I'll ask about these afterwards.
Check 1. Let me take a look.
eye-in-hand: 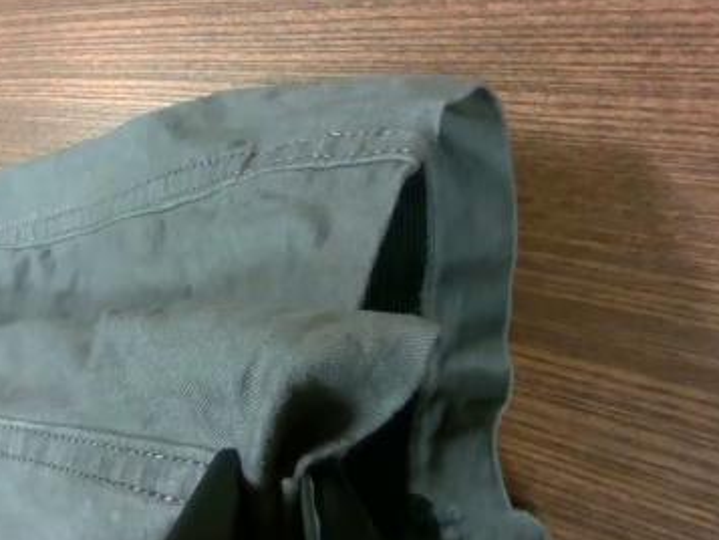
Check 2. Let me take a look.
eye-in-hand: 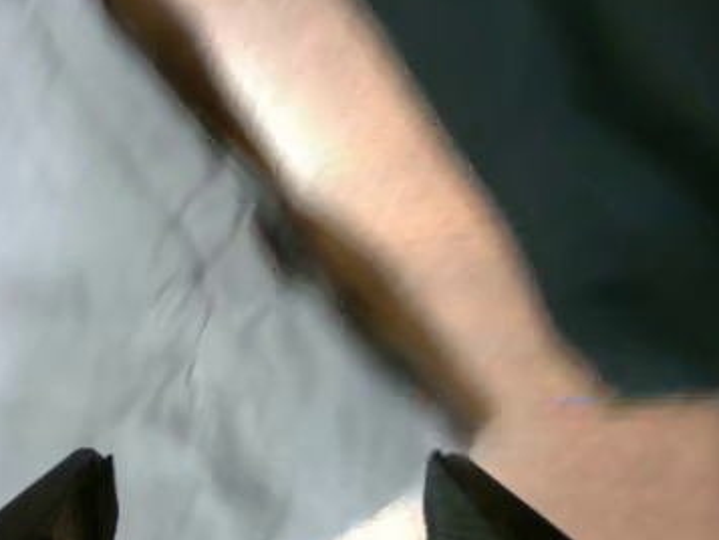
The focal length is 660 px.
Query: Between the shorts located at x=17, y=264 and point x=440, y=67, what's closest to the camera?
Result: point x=440, y=67
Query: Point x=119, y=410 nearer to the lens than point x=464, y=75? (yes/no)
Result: no
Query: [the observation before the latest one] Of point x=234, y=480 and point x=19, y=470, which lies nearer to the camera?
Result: point x=234, y=480
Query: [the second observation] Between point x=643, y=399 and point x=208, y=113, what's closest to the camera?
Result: point x=643, y=399
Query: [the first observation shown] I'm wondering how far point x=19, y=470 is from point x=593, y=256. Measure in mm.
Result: ~200 mm
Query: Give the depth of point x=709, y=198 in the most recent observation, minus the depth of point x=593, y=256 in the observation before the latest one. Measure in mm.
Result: -24 mm
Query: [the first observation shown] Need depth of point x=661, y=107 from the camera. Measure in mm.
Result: ~172 mm
